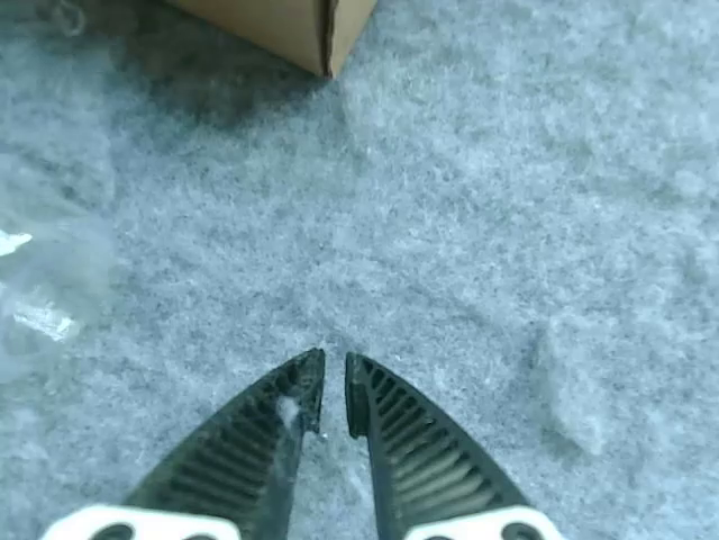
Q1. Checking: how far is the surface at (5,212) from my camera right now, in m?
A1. 0.133 meters

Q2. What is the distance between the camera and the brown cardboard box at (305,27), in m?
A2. 0.121 meters

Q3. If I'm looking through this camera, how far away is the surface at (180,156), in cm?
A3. 13.8 centimeters

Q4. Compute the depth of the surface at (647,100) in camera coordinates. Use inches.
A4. 5.8 inches

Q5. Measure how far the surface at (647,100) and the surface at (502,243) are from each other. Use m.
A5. 0.061 meters

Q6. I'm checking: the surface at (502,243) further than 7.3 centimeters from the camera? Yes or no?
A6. Yes

